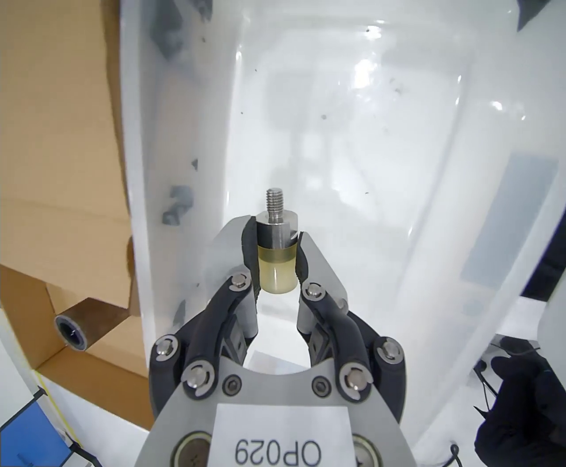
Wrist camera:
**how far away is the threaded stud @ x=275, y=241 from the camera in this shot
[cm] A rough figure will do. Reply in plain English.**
By my estimate, the threaded stud @ x=275, y=241 is 12 cm from the camera.

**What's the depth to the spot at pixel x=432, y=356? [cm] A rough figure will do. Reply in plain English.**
Measured from the camera, the spot at pixel x=432, y=356 is 21 cm away.

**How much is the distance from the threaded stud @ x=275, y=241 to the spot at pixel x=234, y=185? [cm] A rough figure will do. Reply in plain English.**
Measured in 3D, the distance from the threaded stud @ x=275, y=241 to the spot at pixel x=234, y=185 is 10 cm.

